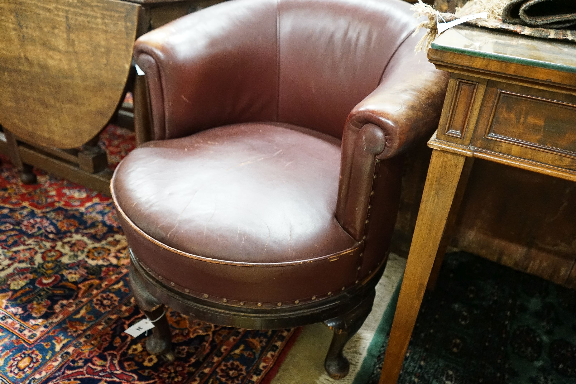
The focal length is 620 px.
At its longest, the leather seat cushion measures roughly 0.51 m.
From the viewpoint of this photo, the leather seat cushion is 1.24 m away.
